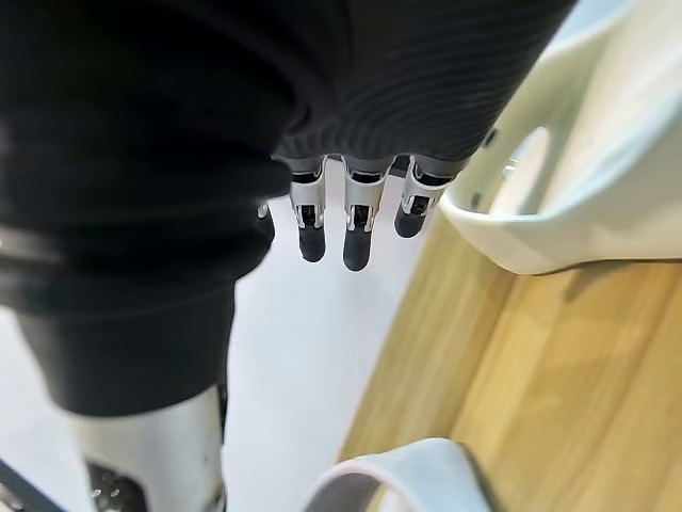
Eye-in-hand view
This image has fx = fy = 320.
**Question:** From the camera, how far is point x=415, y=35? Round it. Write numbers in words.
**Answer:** five centimetres

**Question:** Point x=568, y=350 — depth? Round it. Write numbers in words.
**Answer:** seventeen centimetres

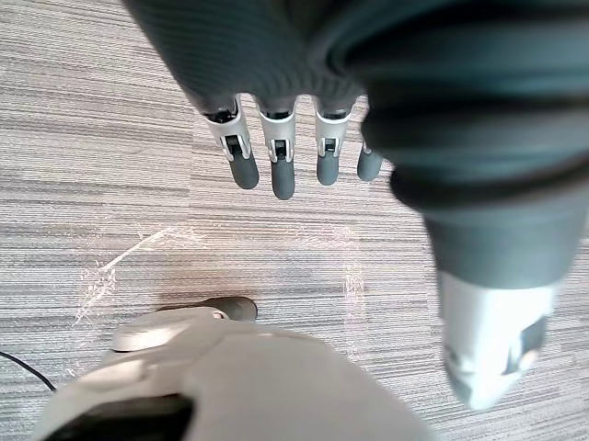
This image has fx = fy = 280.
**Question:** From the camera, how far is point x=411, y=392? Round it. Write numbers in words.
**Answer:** sixty centimetres

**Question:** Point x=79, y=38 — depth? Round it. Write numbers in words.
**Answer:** fifty-four centimetres

